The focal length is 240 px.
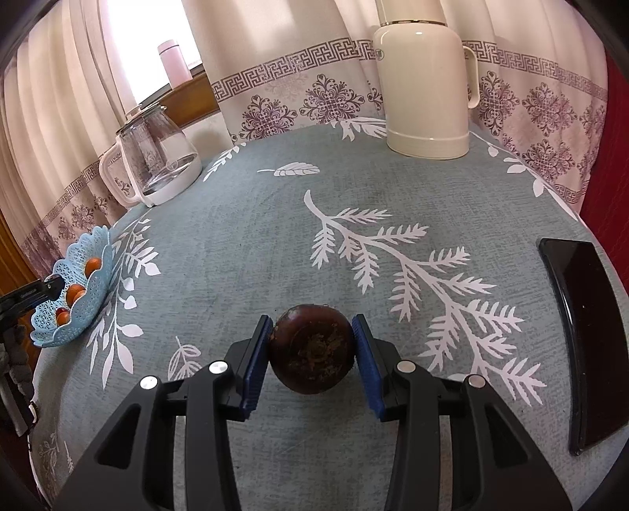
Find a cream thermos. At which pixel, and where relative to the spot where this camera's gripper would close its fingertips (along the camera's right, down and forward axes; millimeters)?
[427,87], offset (133, -238, 77)

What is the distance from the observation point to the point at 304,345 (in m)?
0.10

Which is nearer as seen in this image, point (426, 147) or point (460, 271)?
point (460, 271)

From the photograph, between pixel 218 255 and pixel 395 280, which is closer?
pixel 395 280

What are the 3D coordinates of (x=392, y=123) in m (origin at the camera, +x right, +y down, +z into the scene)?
(0.108, -0.185, 0.280)

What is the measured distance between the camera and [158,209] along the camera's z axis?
0.38 m

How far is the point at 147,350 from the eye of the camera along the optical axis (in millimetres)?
165

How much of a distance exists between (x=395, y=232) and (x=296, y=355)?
0.13m

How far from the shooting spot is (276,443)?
101 mm

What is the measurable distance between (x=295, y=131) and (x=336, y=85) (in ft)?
0.46

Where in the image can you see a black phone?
[582,334]

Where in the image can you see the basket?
(79, 283)

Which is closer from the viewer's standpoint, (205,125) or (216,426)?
(216,426)

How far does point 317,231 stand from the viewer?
21.0 centimetres

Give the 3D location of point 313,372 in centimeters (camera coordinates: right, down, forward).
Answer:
(0.0, 5.0, 9.8)

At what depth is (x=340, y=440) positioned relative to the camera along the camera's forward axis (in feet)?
0.32

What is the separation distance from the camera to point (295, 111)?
481mm

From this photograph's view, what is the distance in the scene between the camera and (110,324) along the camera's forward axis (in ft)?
0.65

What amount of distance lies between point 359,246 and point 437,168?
0.514ft

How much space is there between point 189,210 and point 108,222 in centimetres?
69.4
